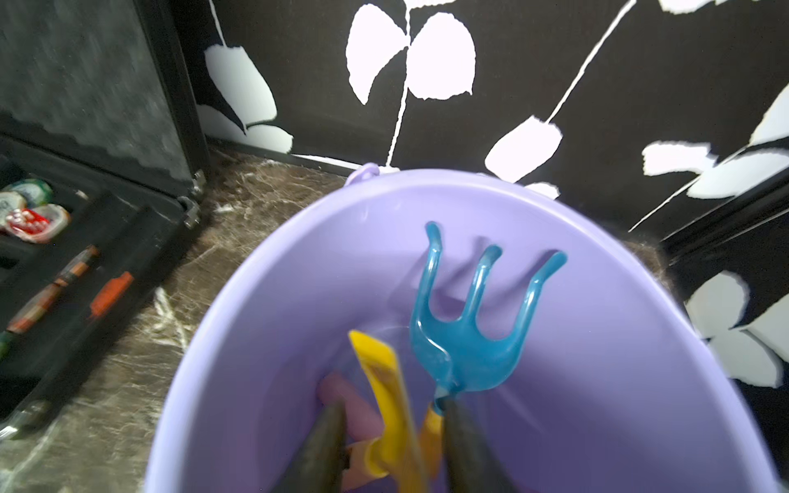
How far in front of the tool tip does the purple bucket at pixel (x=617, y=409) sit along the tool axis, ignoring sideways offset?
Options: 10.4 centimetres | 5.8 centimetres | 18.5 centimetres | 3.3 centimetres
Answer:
3.3 centimetres
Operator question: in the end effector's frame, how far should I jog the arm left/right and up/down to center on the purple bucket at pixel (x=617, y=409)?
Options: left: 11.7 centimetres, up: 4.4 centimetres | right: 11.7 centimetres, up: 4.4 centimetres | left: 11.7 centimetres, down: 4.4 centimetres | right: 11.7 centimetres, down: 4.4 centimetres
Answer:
right: 11.7 centimetres, down: 4.4 centimetres
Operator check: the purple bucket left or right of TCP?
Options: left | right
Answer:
right
